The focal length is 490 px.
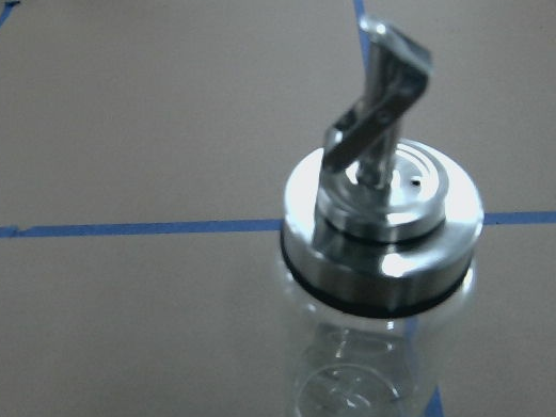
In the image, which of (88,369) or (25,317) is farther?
(25,317)

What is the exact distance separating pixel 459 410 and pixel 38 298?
0.254 meters

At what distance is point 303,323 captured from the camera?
141 mm

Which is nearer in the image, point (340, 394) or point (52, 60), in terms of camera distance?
point (340, 394)

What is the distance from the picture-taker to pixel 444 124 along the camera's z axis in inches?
15.76

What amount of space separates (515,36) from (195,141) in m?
0.326

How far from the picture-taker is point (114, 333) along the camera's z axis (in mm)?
289

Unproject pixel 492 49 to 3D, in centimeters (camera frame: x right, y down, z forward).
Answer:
(20.2, -15.0, 46.8)

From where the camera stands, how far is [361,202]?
119mm

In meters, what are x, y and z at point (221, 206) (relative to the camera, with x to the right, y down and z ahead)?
(-0.040, -0.002, 0.353)

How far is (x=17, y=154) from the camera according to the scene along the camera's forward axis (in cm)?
40.1

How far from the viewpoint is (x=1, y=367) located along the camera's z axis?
277mm

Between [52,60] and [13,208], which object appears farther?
[52,60]

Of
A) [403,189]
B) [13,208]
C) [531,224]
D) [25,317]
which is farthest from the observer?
[13,208]

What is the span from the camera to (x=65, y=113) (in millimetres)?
436

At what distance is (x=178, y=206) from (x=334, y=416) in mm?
217

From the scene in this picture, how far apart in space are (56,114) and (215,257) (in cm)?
22.3

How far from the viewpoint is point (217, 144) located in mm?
397

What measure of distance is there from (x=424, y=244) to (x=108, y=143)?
0.341m

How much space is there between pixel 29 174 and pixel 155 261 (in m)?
0.143

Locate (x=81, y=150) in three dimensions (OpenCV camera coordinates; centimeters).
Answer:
(-15.9, -4.7, 40.0)

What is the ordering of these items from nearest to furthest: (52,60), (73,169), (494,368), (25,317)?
(494,368) < (25,317) < (73,169) < (52,60)

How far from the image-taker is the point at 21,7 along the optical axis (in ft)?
1.875
